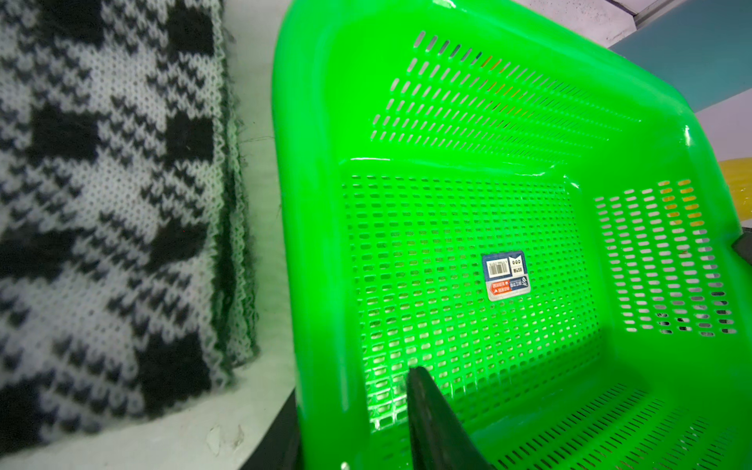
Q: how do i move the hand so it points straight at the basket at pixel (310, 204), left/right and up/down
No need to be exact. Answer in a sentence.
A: Shift it 2 centimetres to the left and 6 centimetres up.
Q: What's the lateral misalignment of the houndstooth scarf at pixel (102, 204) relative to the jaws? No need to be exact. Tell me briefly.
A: Around 9 centimetres to the left.
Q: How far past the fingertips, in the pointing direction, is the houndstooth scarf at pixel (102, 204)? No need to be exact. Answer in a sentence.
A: I'd say 2 centimetres.
